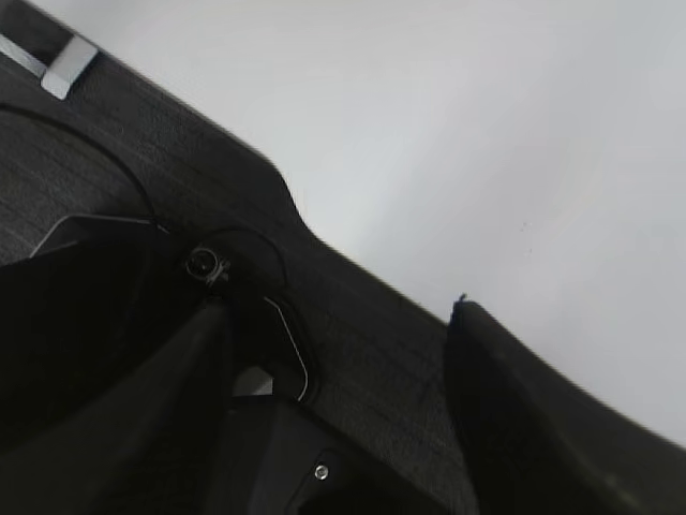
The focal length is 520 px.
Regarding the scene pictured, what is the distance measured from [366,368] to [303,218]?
66.4cm

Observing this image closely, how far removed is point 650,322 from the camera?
29.1 centimetres

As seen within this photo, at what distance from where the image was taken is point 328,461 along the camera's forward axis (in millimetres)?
251

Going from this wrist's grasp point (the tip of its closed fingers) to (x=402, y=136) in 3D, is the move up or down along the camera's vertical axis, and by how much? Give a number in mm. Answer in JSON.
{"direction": "up", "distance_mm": 85}

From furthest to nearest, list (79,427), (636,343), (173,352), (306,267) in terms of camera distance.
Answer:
(306,267) → (636,343) → (173,352) → (79,427)

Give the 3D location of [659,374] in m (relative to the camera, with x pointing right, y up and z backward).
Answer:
(0.170, -0.074, -0.287)

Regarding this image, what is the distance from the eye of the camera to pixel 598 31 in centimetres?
31.8

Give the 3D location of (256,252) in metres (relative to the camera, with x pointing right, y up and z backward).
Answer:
(-0.159, -0.025, -0.942)

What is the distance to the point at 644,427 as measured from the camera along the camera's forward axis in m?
0.284

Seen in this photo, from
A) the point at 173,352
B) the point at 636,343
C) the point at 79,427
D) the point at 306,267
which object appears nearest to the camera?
the point at 79,427

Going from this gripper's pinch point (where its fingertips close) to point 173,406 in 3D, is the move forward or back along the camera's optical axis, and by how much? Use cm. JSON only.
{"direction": "back", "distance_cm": 3.9}

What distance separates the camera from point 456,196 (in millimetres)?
304

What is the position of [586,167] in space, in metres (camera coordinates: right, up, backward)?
(0.139, 0.041, -0.304)

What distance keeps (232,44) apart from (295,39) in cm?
3.8

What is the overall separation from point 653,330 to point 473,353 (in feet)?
0.789

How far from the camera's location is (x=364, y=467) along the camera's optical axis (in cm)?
26.4

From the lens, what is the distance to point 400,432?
912 millimetres

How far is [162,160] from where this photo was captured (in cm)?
96.3

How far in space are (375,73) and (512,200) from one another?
0.362ft

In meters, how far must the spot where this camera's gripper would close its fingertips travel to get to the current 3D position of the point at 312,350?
0.824

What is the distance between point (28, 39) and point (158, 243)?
428 mm

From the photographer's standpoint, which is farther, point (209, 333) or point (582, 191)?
point (582, 191)

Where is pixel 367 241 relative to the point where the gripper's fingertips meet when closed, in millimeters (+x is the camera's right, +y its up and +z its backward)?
(14, 24, -180)

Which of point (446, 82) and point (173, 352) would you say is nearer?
point (173, 352)

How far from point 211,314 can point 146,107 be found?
961mm

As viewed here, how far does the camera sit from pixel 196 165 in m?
0.961
